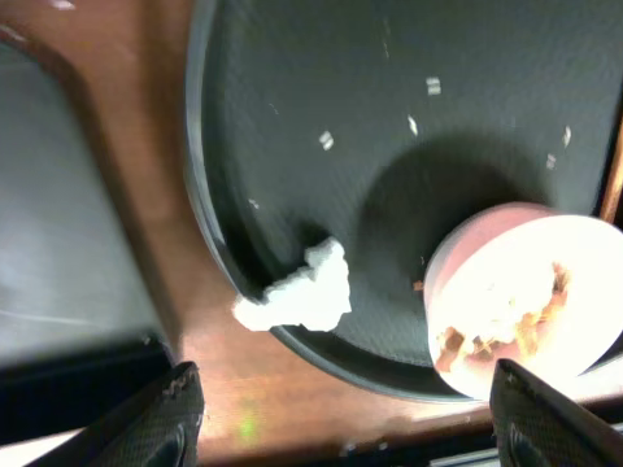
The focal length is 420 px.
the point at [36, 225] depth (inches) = 9
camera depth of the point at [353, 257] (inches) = 10
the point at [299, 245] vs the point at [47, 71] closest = point at [47, 71]
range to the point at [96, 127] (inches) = 8
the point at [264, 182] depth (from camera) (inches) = 9
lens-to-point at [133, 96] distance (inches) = 8
